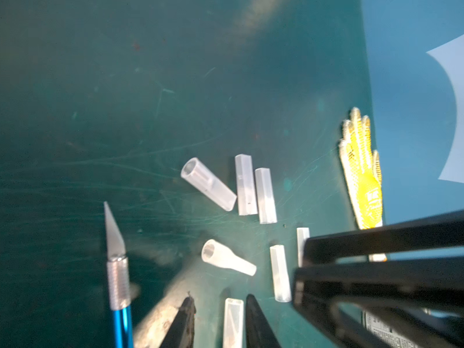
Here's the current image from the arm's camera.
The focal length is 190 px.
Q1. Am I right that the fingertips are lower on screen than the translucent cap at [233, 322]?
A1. No.

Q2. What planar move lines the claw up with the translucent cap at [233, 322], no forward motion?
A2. 8 mm to the right, then 41 mm down.

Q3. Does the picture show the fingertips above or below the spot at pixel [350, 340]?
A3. Above.

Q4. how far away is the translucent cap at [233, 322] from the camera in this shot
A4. 124 mm.

